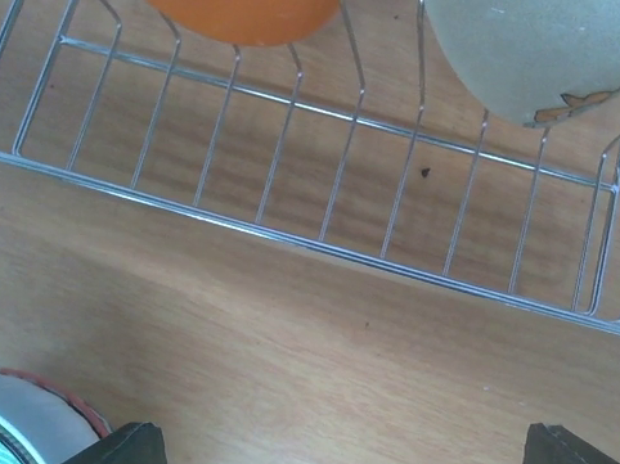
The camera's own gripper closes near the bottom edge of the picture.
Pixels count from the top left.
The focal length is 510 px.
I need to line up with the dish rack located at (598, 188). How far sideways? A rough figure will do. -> Just about 13 cm to the right.
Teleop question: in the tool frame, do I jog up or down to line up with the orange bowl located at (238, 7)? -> Go up.
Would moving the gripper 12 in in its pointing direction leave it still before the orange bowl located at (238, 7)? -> No.
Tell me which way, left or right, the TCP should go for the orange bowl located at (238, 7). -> Left for the orange bowl located at (238, 7).
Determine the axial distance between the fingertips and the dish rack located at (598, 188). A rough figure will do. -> About 19 cm, forward only.
